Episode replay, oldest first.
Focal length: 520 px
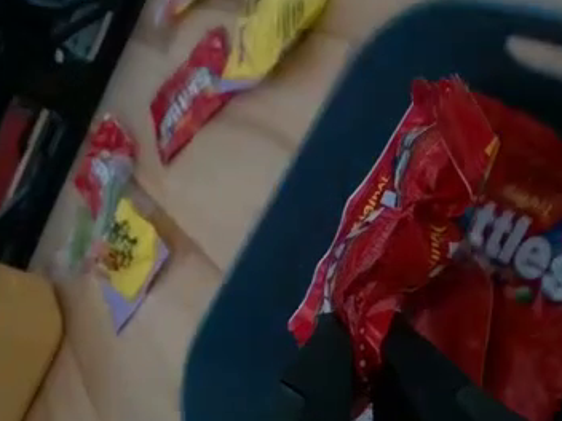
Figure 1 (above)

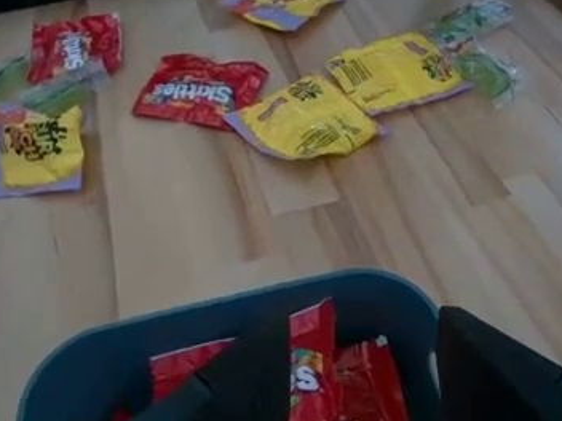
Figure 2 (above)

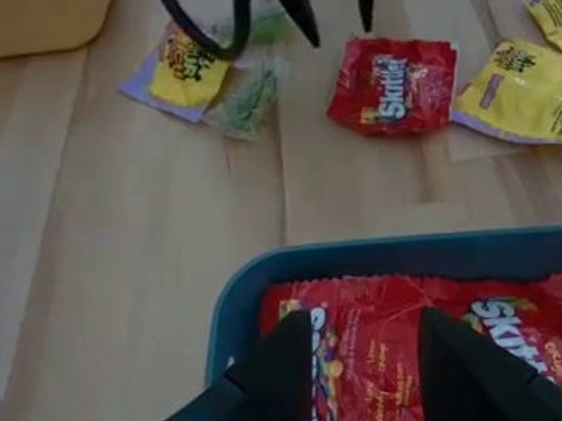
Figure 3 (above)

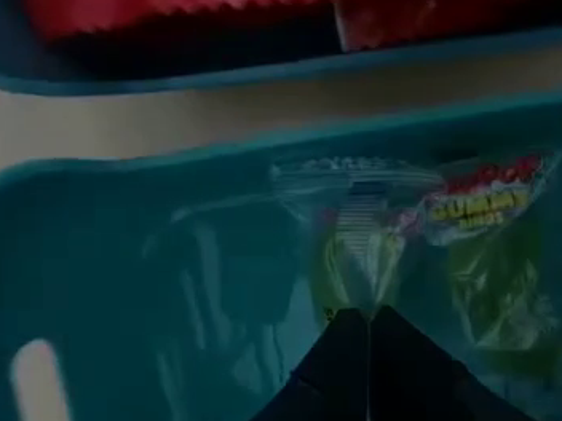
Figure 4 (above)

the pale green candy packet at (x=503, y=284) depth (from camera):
122mm.
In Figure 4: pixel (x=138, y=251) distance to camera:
130mm.
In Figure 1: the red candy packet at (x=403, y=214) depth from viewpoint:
102mm.
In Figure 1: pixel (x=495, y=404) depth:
63mm.
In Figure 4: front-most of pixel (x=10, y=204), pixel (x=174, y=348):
Pixel (x=10, y=204).
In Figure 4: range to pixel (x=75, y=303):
117mm.
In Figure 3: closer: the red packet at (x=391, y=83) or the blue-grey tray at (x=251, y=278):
The blue-grey tray.
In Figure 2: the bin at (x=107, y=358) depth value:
205mm.
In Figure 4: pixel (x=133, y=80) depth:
97mm.
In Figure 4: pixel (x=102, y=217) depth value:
120mm.
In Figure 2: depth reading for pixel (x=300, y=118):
342mm.
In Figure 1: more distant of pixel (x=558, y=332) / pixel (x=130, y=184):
Pixel (x=130, y=184).
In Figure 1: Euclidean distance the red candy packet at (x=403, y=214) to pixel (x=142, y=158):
325mm.
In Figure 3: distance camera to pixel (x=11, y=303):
272mm.
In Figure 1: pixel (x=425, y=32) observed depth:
150mm.
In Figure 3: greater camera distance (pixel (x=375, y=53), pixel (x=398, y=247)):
Pixel (x=375, y=53).
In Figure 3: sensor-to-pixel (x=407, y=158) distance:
286mm.
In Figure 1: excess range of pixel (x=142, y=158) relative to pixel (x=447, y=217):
297mm.
